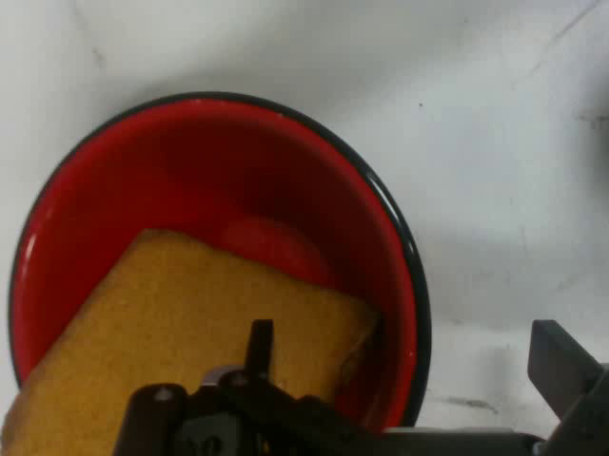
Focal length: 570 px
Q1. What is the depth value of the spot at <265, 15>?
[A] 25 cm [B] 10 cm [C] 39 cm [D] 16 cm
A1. [A] 25 cm

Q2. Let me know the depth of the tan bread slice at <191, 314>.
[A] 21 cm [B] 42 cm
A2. [A] 21 cm

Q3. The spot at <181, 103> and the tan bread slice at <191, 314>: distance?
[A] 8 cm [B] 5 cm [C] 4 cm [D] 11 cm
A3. [A] 8 cm

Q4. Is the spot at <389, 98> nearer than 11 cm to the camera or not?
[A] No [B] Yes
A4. [A] No

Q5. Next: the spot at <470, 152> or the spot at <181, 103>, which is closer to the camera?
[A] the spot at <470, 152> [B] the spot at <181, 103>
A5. [B] the spot at <181, 103>

